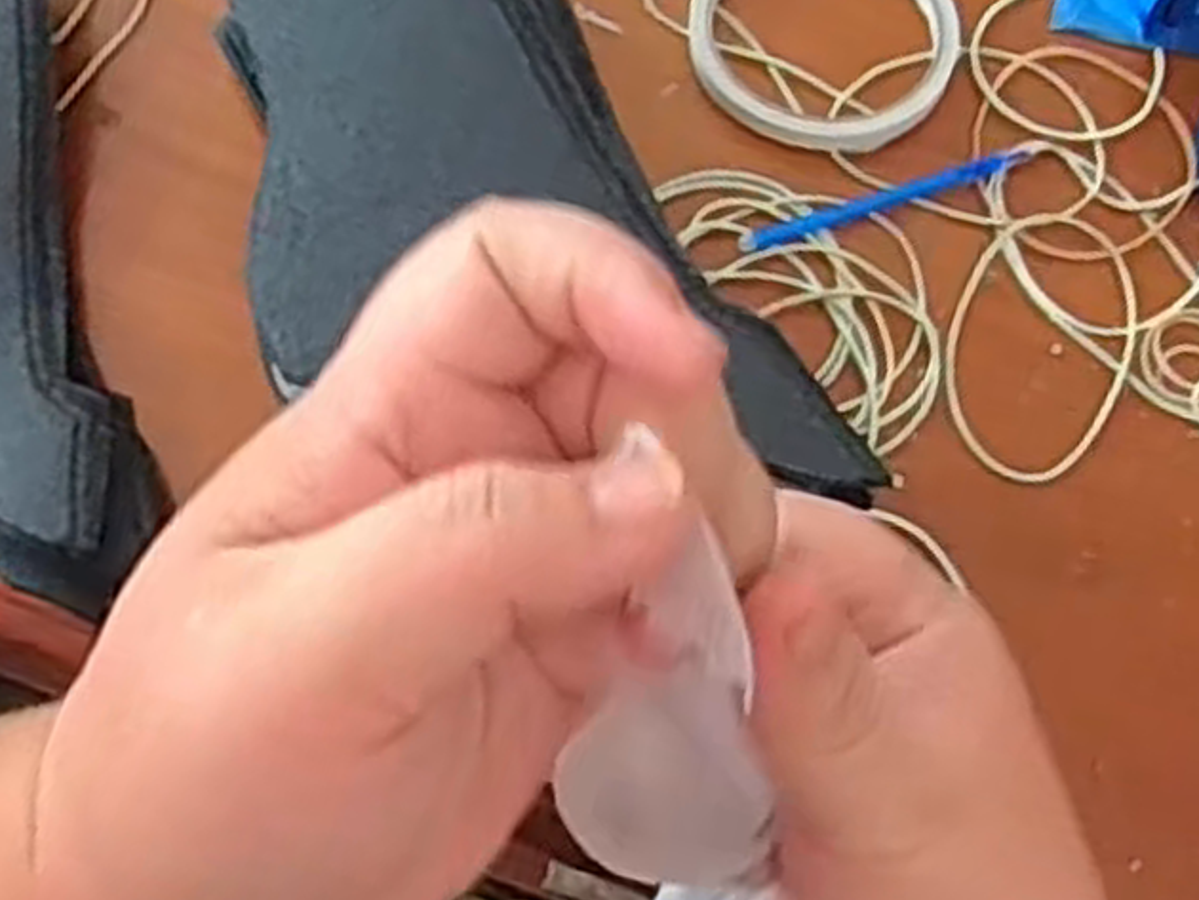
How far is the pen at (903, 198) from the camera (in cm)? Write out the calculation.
Opposite edges: (740, 249), (1032, 152)
Real span across the view ≈ 9.7 cm
Span in the image = √((1032 − 740)² + (249 − 152)²) = 308 px
Focal length ≈ 1460 px
Depth = focal length × real span / span in the image = 1460 × 9.7 / 308 = 46.0 cm
